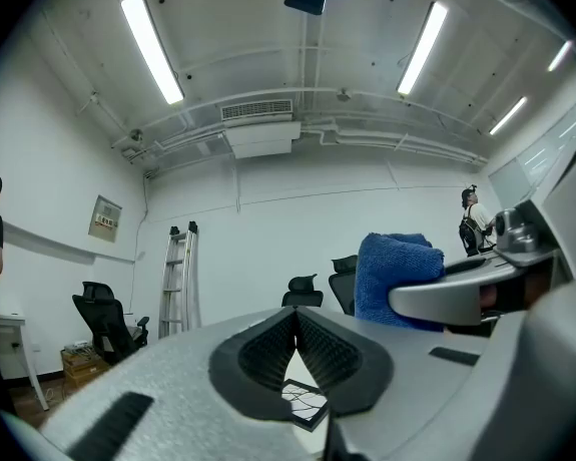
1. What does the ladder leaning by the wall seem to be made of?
Metal, probably aluminum
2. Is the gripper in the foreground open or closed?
Mostly closed
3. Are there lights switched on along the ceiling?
Yes, several
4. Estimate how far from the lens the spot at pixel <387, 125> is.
7.2 feet
